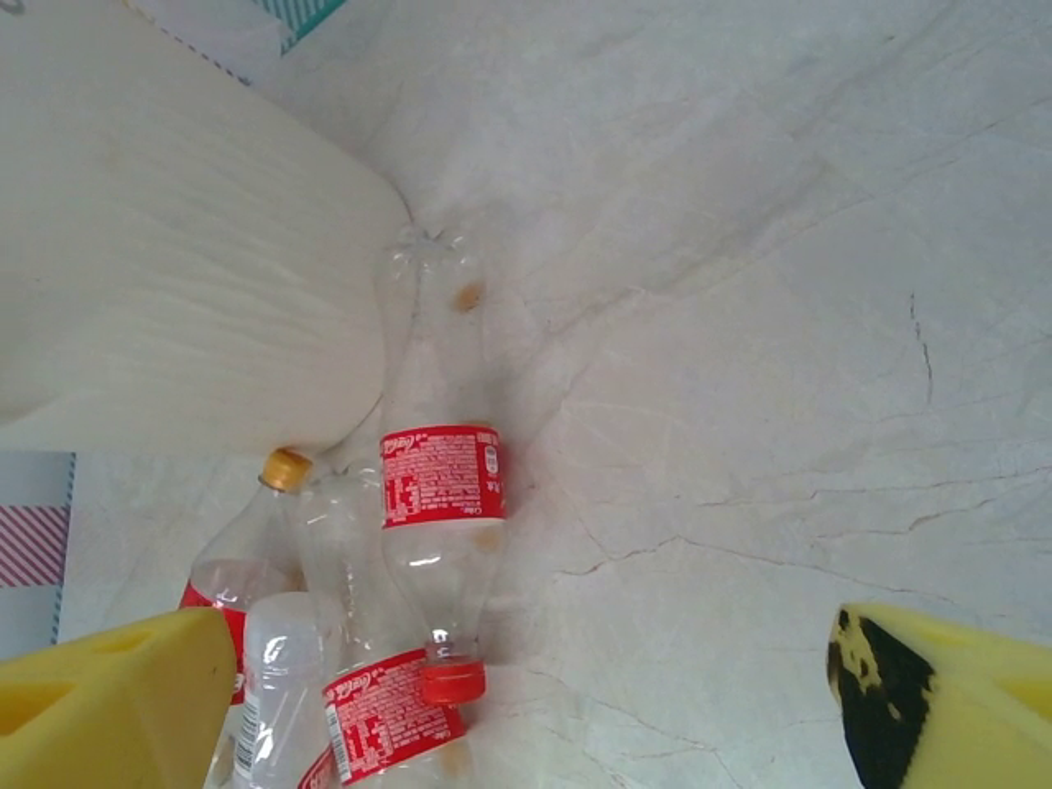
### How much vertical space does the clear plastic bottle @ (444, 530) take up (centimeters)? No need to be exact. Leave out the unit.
6

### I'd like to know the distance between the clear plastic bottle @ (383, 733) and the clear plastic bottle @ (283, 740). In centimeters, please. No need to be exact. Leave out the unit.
8

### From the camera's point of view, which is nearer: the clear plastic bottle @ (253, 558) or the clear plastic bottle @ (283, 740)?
clear plastic bottle @ (283, 740)

